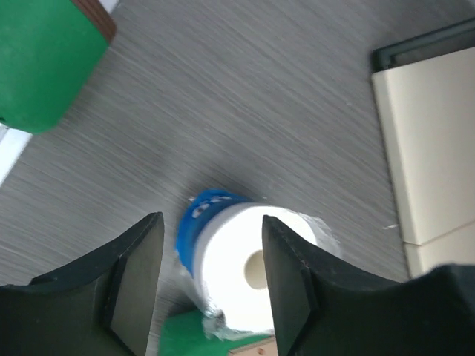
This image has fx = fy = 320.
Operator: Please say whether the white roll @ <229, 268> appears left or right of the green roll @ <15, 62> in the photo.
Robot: right
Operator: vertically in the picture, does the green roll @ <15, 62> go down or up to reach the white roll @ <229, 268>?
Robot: down
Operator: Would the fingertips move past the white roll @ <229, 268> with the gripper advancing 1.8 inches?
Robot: Yes
